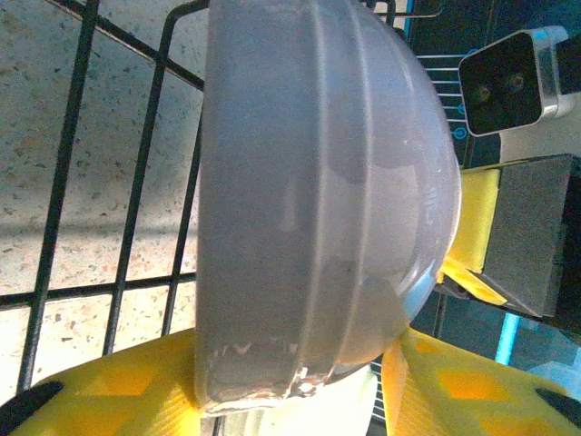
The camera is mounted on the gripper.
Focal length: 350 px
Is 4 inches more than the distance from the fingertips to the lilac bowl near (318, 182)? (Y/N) Y
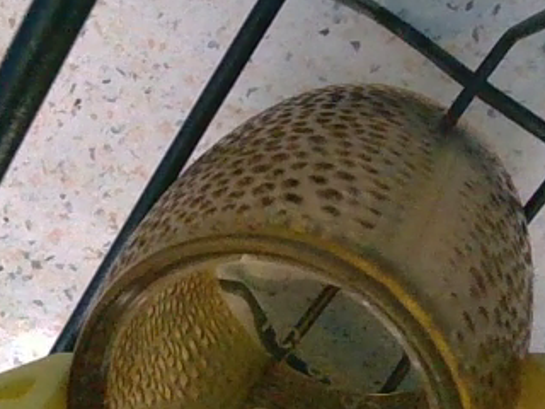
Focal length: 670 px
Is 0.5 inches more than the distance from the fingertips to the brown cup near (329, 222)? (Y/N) N
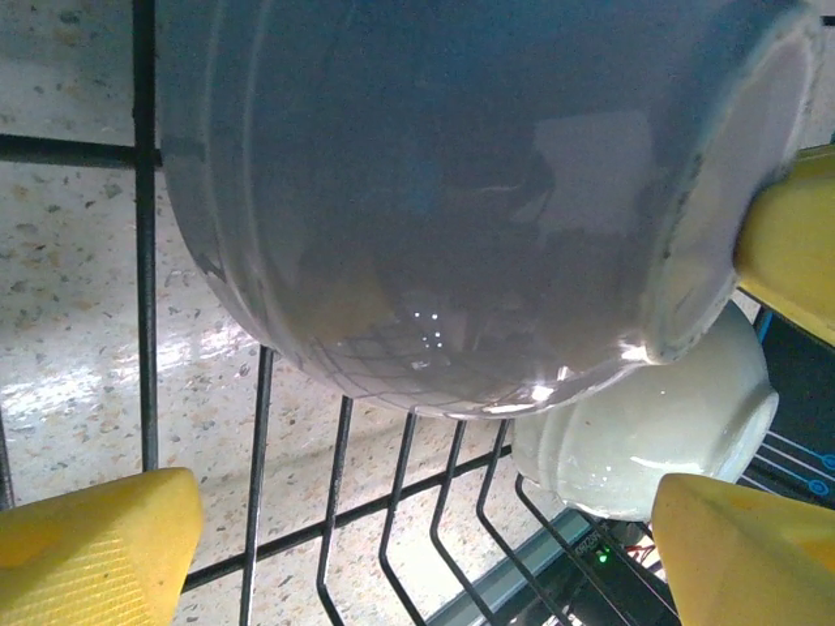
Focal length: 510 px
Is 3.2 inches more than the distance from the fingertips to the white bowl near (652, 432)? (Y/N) N
